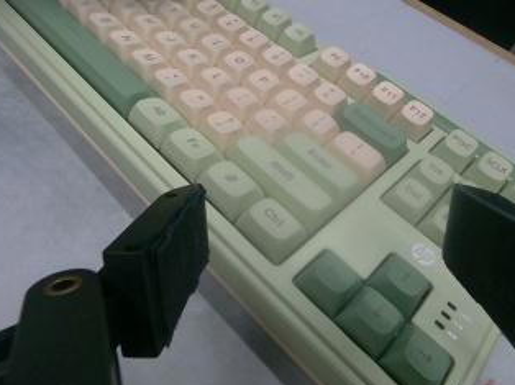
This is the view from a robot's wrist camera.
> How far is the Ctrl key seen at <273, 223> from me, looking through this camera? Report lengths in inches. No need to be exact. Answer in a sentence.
The depth of the Ctrl key seen at <273, 223> is 5 inches.
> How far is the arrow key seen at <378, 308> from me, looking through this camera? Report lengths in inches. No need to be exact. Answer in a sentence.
The depth of the arrow key seen at <378, 308> is 5 inches.
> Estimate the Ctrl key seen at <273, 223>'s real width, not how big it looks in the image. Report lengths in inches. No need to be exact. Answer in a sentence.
The physical width of the Ctrl key seen at <273, 223> comes out to 1 inch.
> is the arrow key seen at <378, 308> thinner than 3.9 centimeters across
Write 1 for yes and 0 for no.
1
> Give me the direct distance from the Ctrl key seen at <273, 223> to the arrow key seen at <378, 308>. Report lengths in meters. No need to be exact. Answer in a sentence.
Going straight from the Ctrl key seen at <273, 223> to the arrow key seen at <378, 308> covers 0.05 meters.
